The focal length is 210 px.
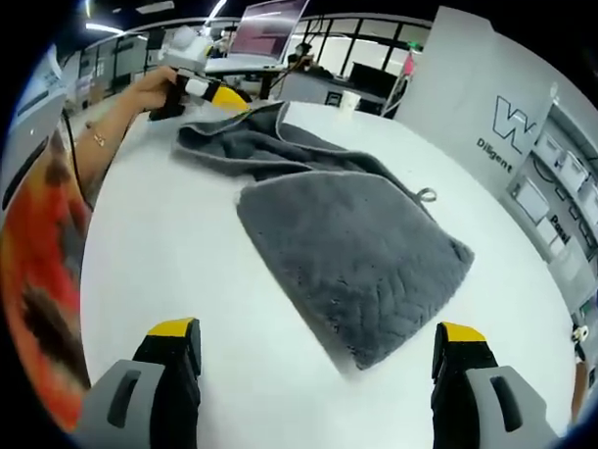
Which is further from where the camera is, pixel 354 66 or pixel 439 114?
pixel 354 66

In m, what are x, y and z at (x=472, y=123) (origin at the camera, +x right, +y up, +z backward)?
(2.018, 1.229, -1.572)

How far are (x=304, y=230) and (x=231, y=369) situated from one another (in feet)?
0.454

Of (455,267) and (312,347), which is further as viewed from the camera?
(455,267)

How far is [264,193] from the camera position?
0.219 metres

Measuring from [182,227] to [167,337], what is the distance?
5.41 inches

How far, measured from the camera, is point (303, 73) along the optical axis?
83.99 inches

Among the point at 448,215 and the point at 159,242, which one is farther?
the point at 448,215

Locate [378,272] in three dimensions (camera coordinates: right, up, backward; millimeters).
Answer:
(75, -45, -183)

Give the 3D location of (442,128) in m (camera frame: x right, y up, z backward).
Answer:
(1.767, 1.213, -1.915)

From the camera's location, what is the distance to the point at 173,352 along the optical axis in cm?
6.3

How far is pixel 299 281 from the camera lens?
0.167 meters

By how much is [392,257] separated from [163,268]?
22.3cm

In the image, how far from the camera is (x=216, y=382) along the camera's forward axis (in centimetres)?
10.2

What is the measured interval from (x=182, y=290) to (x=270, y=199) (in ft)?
0.414

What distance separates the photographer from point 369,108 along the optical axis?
89.16 inches

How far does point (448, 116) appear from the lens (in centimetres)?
178.2

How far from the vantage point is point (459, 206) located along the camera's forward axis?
15.09 inches

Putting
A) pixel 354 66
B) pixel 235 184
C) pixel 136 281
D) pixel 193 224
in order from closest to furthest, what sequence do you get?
pixel 136 281
pixel 193 224
pixel 235 184
pixel 354 66

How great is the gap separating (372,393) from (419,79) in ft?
9.844

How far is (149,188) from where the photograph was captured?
0.215 m

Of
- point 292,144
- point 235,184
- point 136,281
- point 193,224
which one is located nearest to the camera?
point 136,281

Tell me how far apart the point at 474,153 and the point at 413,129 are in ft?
2.879
